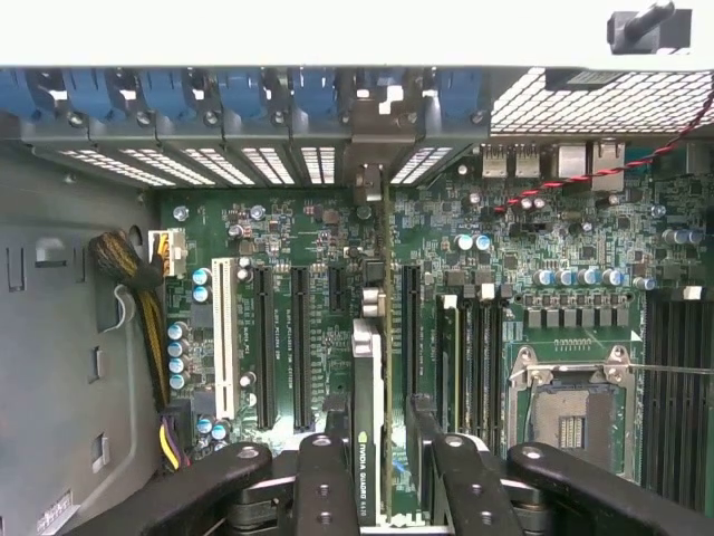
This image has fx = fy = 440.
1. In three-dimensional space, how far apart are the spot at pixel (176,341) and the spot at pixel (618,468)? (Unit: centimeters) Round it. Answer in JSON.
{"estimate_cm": 27}
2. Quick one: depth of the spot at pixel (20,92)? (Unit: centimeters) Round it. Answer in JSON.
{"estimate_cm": 12}
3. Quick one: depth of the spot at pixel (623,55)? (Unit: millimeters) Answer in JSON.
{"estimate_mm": 97}
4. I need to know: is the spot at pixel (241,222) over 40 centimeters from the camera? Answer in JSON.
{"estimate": false}
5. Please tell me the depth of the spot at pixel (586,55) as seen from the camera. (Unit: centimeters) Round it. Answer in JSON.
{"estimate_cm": 10}
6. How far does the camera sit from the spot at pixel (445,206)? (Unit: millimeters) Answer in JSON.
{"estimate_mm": 247}
